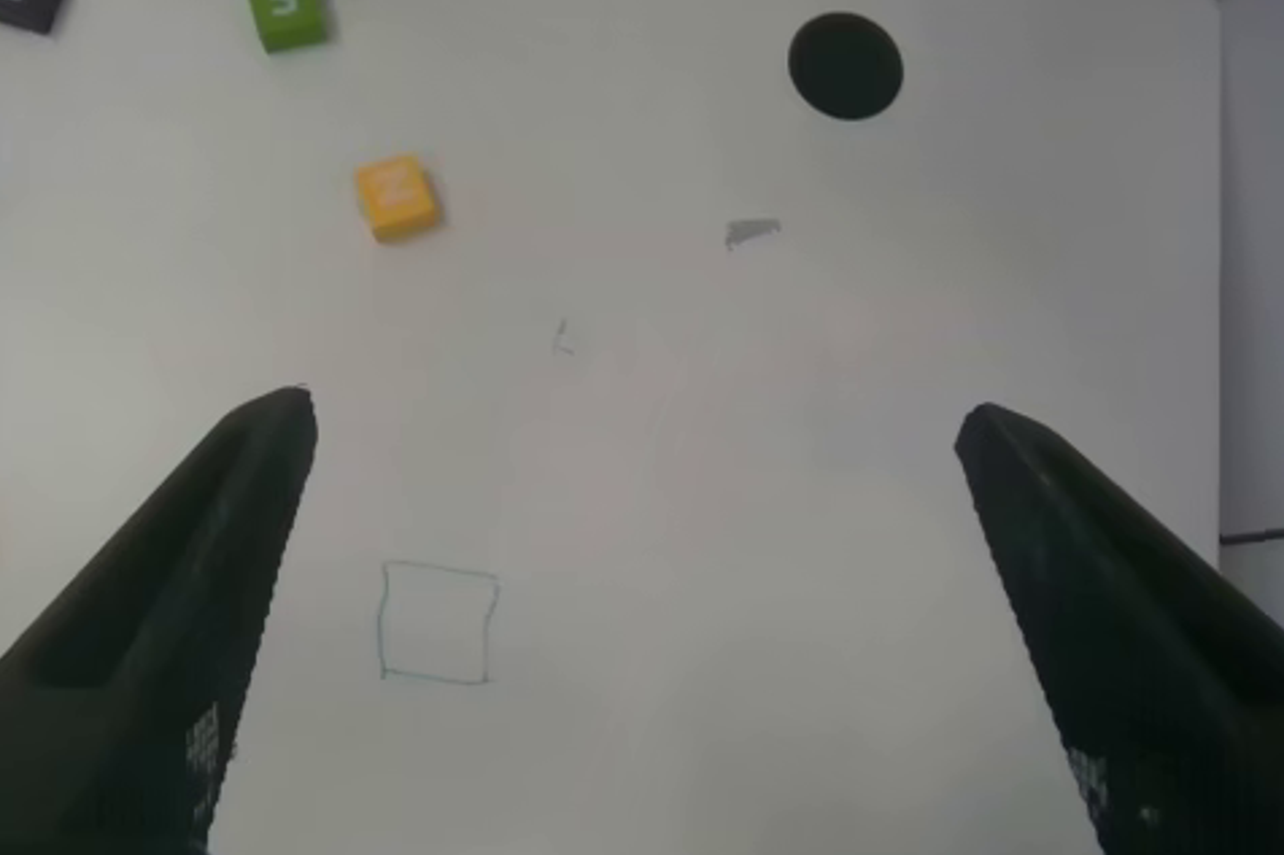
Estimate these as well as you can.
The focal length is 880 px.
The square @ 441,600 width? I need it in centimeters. 4.8 centimeters
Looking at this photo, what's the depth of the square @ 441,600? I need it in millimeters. 381 millimeters
